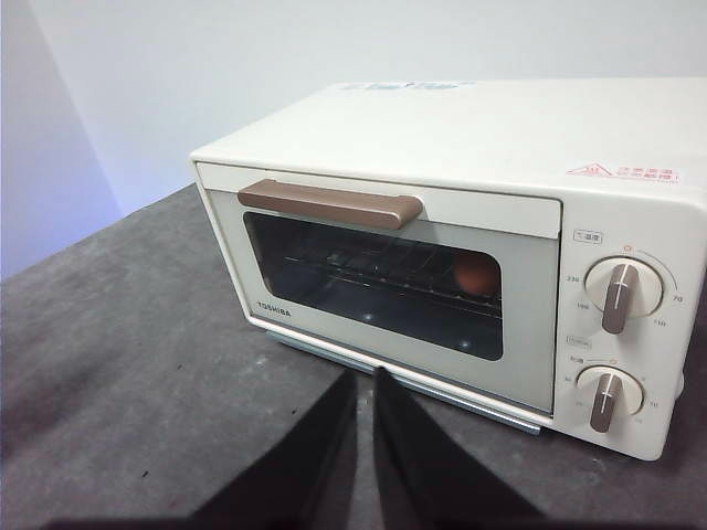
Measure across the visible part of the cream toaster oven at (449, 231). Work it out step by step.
Physical span ≈ 27.9 cm
Edges: (449, 82), (449, 401)
Span in the image = 401 − 82 = 319 px
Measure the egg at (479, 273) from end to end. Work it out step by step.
Physical span ≈ 3.0 cm
Edges: (454, 273), (499, 273)
Span in the image = 499 − 454 = 45 px
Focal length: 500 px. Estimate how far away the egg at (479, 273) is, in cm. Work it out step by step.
Depth = focal length × physical span / span in the image = 500 × 3.0 / 45 = 33.3 cm
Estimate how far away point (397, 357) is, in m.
0.405
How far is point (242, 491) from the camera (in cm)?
7.2
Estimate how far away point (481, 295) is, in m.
0.320
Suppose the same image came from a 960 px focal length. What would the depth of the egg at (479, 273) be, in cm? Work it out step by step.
Depth = focal length × physical span / span in the image = 960 × 3.0 / 45 = 64.0 cm
